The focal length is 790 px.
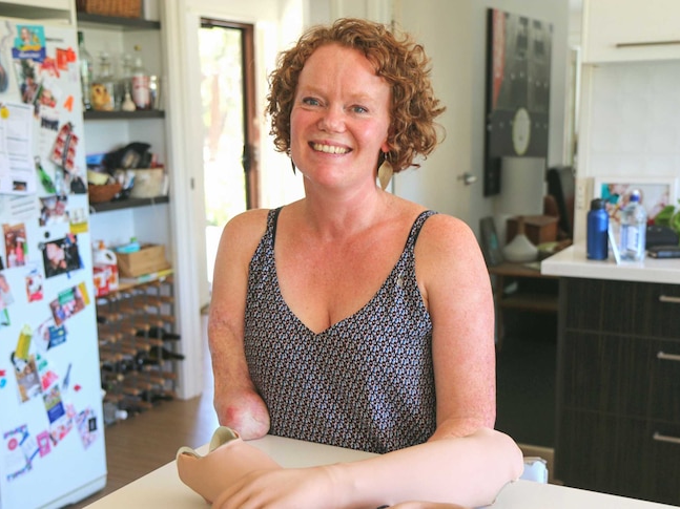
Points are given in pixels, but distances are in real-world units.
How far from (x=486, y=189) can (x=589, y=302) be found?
95.7 inches

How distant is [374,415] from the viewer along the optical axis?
4.01ft

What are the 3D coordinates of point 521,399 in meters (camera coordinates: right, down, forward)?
(0.84, 0.67, 3.65)

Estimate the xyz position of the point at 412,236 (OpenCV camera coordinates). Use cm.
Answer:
(12, -3, 125)

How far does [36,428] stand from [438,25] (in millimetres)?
2772

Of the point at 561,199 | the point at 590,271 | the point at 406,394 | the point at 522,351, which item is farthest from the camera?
the point at 561,199

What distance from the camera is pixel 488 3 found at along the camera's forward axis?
15.6 feet

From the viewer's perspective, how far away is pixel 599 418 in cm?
254

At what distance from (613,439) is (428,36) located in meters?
2.31

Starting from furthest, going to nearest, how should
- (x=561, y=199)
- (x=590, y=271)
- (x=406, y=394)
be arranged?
(x=561, y=199) > (x=590, y=271) > (x=406, y=394)

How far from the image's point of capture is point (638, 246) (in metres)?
2.49

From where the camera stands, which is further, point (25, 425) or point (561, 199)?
point (561, 199)

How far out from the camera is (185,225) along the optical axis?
3756 millimetres

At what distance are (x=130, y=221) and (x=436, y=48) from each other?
180cm

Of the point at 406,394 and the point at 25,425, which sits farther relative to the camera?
the point at 25,425

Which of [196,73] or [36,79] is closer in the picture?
[36,79]

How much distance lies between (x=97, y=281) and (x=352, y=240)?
88.0 inches

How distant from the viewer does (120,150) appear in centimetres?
355

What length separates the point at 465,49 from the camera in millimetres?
4388

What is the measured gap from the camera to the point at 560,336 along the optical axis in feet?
8.33

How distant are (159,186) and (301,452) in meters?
2.65

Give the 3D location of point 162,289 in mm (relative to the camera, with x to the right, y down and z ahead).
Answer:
(-856, 167, 3795)

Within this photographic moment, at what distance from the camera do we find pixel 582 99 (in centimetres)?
289
